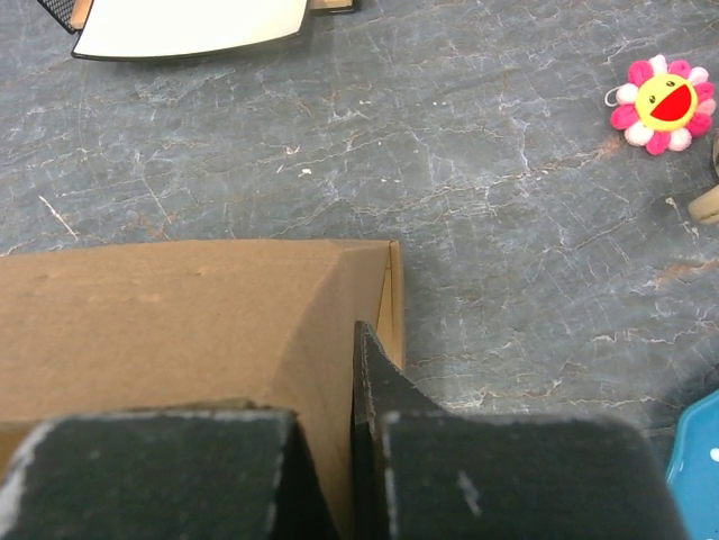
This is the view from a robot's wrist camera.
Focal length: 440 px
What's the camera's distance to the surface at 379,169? Somewhere near 34.7 centimeters.
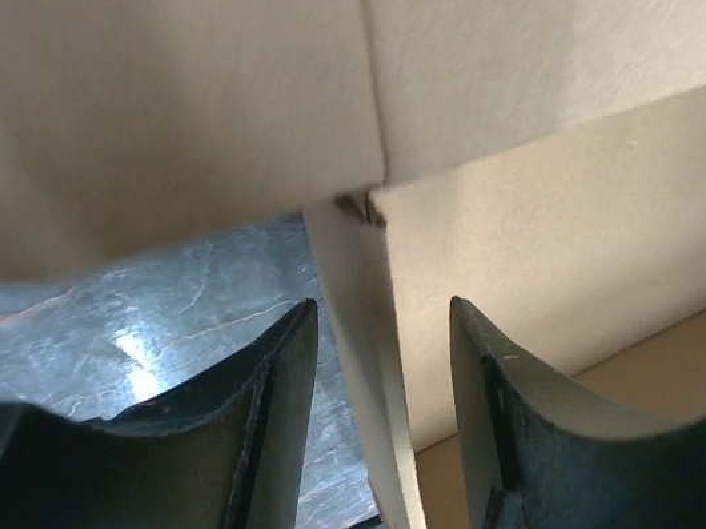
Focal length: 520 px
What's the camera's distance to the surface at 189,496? Somewhere near 5.9 centimeters.
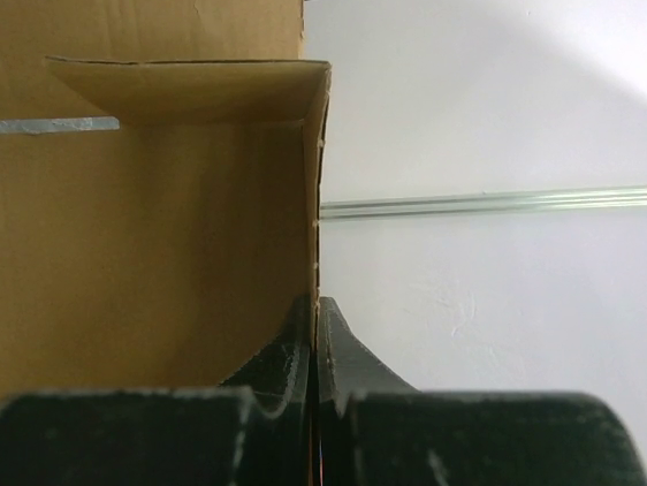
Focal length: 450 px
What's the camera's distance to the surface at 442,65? Somewhere near 66.6 centimeters.
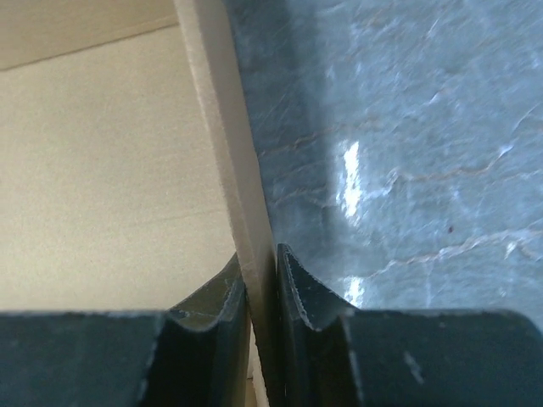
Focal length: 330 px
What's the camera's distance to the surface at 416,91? Somewhere near 14.0 centimeters.
